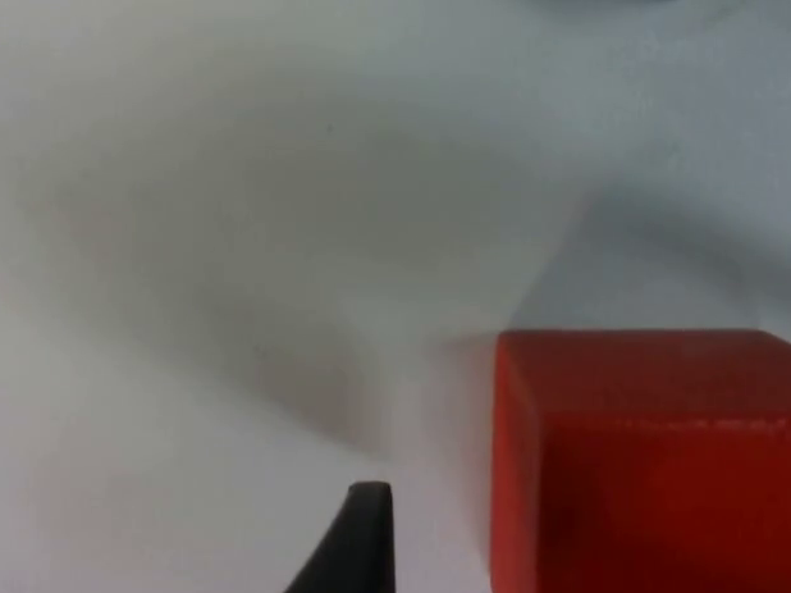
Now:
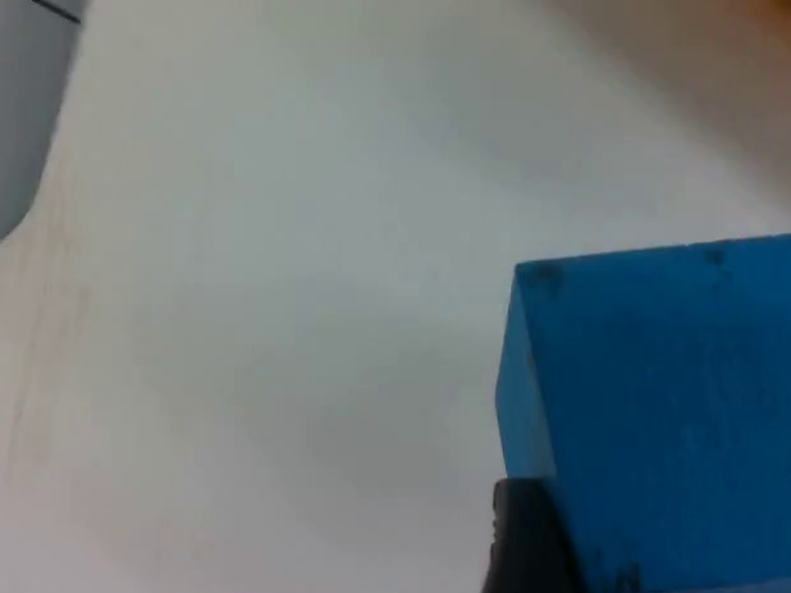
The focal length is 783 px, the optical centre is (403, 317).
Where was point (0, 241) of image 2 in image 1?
out of view
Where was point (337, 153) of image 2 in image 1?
out of view
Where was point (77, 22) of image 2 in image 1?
out of view
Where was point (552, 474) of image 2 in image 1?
on the gripper
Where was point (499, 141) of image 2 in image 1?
out of view
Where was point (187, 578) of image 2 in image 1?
out of view
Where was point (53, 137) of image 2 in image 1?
out of view
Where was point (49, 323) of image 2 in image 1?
out of view
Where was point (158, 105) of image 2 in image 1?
out of view
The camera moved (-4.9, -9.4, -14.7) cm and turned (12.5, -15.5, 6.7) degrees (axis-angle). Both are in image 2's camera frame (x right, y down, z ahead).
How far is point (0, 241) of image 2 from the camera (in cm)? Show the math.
Same point in image 1: out of view, so can't triangulate
Estimated depth ≈ 37.2 cm
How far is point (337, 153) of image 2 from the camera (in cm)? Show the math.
Same point in image 1: out of view, so can't triangulate
Estimated depth ≈ 31.9 cm
